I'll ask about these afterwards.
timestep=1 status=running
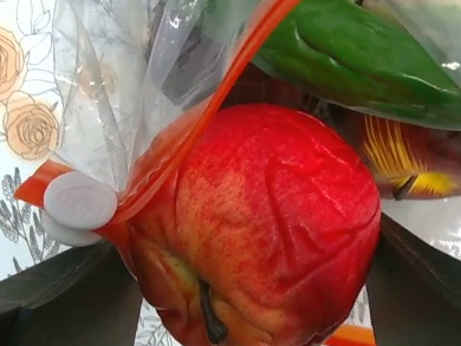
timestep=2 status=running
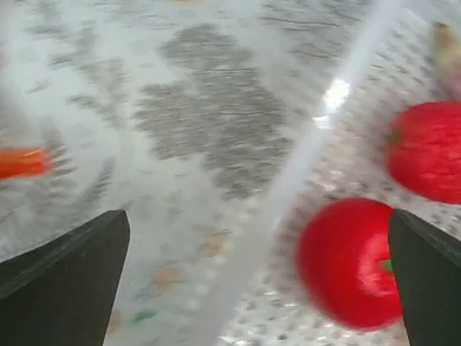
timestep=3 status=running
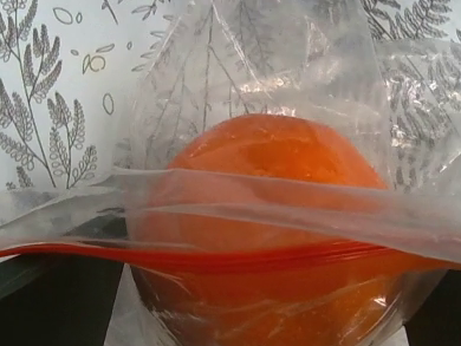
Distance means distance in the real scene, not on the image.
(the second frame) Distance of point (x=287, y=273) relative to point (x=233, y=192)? 0.065 metres
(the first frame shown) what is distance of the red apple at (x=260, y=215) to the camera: Estimated at 0.108 metres.
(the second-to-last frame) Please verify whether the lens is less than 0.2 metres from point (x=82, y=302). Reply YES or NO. YES
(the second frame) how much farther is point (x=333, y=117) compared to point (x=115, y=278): It's 0.170 metres farther away.
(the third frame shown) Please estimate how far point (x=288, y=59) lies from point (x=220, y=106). About 0.032 metres apart.
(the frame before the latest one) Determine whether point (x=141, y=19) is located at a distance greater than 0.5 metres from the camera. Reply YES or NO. NO
